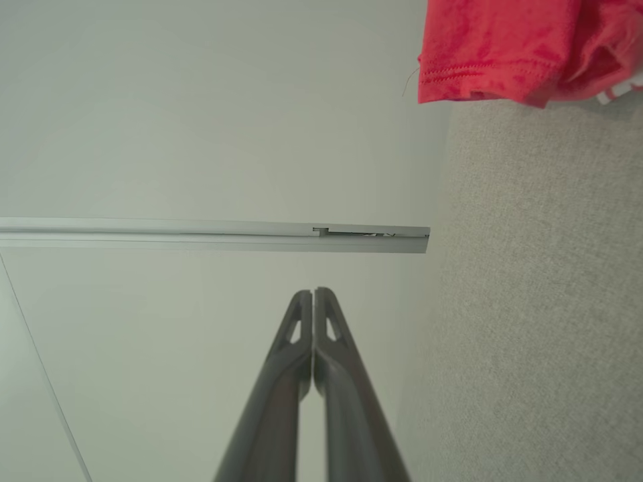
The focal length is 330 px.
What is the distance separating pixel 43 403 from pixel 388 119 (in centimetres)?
113.7

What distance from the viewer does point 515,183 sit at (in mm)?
226

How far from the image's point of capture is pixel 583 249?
0.540 feet

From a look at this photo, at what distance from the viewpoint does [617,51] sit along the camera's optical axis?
0.13m

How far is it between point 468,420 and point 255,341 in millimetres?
629

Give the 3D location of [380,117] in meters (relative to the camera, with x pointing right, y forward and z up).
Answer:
(0.108, 0.640, 0.229)

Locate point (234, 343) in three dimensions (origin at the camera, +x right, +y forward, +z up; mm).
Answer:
(-219, 806, -259)

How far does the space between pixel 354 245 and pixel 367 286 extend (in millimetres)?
104

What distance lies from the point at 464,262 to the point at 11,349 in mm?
1071

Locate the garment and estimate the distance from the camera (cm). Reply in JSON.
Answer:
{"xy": [516, 47], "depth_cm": 16.7}

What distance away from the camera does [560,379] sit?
6.67 inches

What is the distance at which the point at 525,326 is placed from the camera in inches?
7.89

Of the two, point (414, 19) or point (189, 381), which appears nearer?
point (414, 19)

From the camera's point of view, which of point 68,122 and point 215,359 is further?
point 215,359

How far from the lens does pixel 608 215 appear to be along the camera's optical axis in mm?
153

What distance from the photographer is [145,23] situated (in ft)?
1.98

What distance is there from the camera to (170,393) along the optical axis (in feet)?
2.80

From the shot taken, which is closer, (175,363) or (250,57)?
(250,57)
